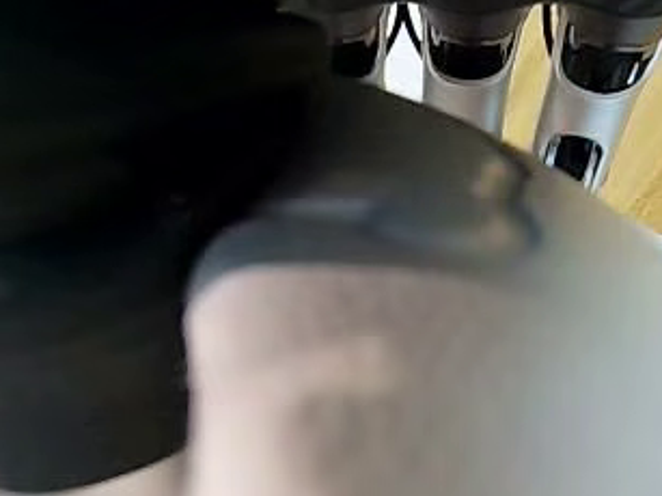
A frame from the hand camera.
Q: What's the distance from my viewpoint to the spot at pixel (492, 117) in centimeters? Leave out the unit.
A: 11.1
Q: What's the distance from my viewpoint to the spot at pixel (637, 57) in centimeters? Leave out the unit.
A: 9.6
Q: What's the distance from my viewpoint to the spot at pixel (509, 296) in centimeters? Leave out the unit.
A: 6.0
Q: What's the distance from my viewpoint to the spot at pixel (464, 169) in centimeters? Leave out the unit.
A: 6.6
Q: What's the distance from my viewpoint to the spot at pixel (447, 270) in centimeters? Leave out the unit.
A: 6.1
